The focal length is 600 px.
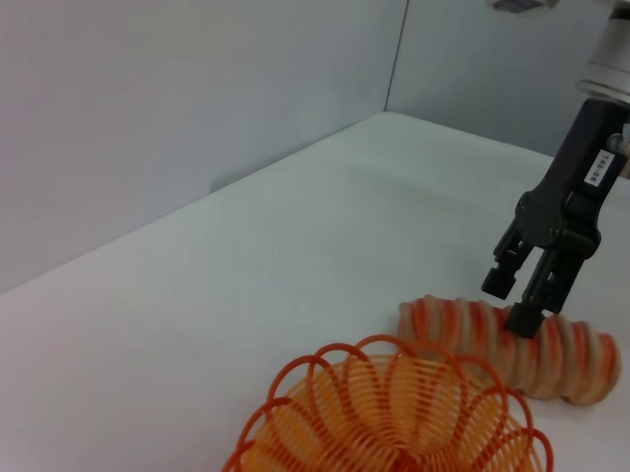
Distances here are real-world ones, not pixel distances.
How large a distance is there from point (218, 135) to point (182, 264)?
0.482ft

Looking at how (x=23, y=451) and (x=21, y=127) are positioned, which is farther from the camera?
(x=21, y=127)

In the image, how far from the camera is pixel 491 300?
0.47 m

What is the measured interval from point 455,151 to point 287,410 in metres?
0.54

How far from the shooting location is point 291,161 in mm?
669

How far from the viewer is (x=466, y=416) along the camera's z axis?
0.32 metres

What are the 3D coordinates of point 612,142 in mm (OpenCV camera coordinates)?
(171, -54, 353)

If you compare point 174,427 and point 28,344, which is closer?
point 174,427

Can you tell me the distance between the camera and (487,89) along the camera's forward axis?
818 millimetres

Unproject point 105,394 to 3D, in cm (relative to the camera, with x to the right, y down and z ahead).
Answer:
(-11.8, 9.0, 34.2)

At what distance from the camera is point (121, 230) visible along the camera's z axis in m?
0.49

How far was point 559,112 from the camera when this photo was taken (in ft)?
2.59

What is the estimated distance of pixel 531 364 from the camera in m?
0.37

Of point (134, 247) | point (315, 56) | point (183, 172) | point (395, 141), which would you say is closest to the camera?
point (134, 247)

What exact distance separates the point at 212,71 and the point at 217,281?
0.609ft

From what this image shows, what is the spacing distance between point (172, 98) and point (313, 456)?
1.007ft

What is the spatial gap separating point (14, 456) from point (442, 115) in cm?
70.7

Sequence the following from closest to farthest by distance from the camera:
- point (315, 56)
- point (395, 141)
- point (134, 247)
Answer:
point (134, 247), point (315, 56), point (395, 141)

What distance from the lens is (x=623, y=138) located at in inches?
13.82

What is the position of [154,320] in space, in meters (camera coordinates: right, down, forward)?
(-0.107, 0.056, 0.404)

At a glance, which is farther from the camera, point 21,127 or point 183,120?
point 183,120

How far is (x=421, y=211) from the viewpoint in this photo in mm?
599

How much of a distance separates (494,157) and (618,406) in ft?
1.40
